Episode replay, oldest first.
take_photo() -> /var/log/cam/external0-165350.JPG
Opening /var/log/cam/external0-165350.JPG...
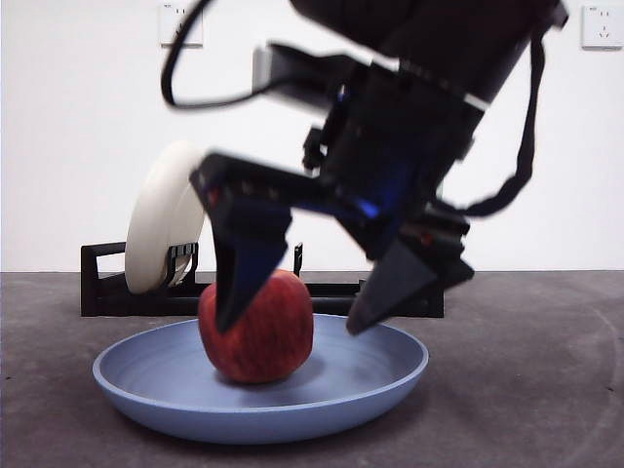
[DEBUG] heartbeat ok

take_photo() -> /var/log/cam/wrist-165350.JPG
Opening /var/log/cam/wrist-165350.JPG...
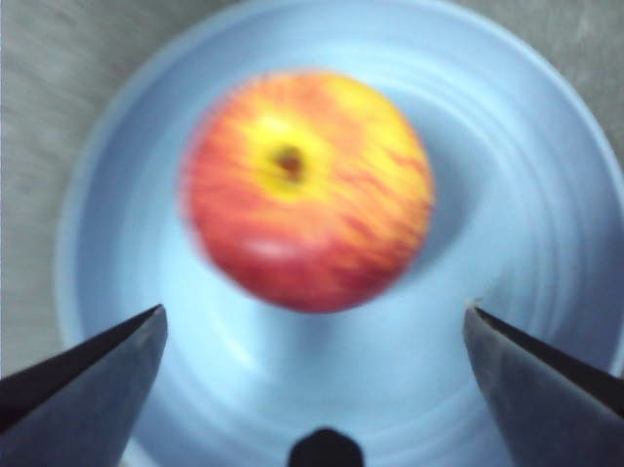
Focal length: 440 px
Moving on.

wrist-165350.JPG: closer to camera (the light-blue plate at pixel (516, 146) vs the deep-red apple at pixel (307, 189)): The deep-red apple.
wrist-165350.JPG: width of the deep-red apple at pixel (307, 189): 6.8 cm.
